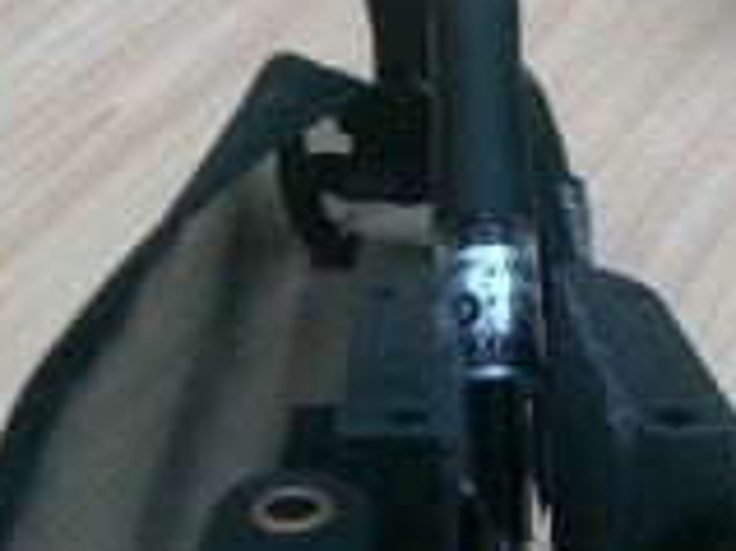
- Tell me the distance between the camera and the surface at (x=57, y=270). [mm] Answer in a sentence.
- The surface at (x=57, y=270) sits about 268 mm away.
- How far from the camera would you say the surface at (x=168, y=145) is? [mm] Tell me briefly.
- Roughly 291 mm from the viewpoint.
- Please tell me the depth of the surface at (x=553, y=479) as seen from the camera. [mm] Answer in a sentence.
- The camera is 94 mm from the surface at (x=553, y=479).
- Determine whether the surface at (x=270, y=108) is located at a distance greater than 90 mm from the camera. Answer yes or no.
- Yes
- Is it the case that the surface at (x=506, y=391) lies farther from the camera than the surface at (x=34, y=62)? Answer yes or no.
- No
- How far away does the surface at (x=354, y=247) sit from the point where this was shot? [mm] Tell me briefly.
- About 258 mm.
